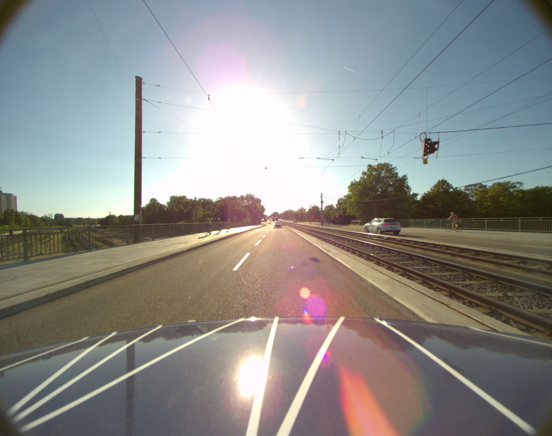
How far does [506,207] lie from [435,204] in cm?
1152

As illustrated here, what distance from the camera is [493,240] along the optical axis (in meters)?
14.2

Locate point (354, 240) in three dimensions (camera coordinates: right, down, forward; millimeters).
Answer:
(5400, 1418, 13448)

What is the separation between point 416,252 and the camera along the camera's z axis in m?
7.79

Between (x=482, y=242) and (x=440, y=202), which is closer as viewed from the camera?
(x=482, y=242)

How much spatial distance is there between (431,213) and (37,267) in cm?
6310

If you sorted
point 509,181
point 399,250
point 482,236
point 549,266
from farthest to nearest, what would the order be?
point 509,181
point 482,236
point 399,250
point 549,266

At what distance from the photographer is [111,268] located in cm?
652

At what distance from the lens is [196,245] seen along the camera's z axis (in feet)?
39.4

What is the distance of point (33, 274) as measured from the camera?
586cm

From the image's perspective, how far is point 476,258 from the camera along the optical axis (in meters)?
7.41

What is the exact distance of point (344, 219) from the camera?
67176 mm

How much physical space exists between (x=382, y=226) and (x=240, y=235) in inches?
589

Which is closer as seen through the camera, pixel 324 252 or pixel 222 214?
pixel 324 252

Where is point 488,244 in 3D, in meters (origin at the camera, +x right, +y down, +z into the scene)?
(13.12, 1.52, 12.04)

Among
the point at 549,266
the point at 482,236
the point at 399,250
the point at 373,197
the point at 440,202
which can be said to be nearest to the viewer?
the point at 549,266

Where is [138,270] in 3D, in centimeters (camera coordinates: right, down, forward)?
(-463, 168, 650)

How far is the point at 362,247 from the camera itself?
10.6 metres

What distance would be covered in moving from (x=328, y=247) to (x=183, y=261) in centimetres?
670

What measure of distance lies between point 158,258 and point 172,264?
0.73 metres

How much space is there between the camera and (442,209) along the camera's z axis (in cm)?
4692

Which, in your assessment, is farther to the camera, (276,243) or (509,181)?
(509,181)

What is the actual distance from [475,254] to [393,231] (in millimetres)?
10731
